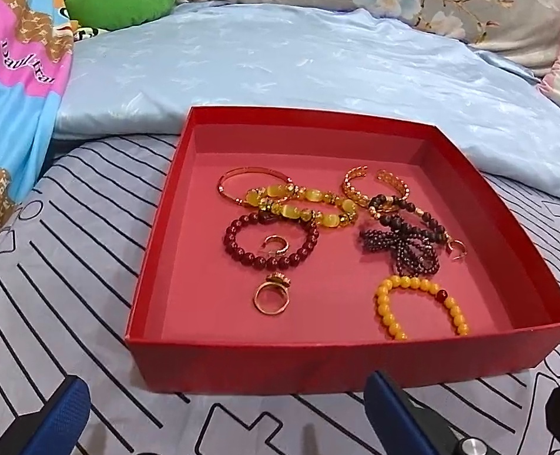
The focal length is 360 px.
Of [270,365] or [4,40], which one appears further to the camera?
[4,40]

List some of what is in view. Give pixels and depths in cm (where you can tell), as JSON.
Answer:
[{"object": "yellow bead bracelet", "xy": [423, 301]}, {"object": "dark red bead bracelet", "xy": [271, 236]}, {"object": "gold ring", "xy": [271, 296]}, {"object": "red box", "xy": [281, 361], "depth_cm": 13.9}]

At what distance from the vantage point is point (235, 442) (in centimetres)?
14.3

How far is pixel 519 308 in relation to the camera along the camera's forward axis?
0.206 m

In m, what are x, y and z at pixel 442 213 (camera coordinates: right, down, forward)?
(0.144, -0.016, 0.299)

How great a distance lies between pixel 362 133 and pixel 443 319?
0.632 feet

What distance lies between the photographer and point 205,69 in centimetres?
42.9

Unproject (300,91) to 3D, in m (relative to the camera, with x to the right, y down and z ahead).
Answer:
(0.027, -0.154, 0.392)

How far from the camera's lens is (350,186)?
11.64 inches

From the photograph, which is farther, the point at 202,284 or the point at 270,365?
the point at 202,284

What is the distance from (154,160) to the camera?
0.320m

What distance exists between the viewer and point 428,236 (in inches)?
9.64

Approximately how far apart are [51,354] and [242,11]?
3.108 ft

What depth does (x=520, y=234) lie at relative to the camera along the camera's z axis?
0.213 meters

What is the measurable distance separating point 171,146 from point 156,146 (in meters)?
0.015

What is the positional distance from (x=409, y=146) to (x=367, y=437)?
27.8 centimetres

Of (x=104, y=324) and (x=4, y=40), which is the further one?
(x=4, y=40)

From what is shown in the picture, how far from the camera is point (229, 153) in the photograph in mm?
332
